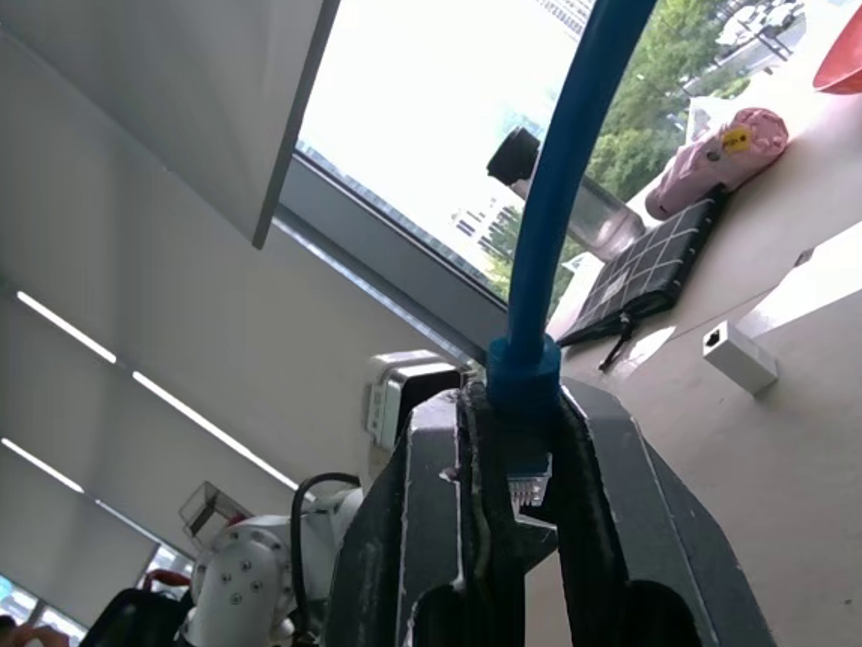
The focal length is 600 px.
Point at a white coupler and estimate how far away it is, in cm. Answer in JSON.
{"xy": [739, 357], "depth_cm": 29.7}
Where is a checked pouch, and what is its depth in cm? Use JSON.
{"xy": [650, 273], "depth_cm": 51.7}
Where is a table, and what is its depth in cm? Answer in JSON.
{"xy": [817, 477], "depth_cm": 23.5}
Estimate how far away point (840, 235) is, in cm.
32.4
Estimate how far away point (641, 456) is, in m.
0.07
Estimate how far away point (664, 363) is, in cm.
43.9
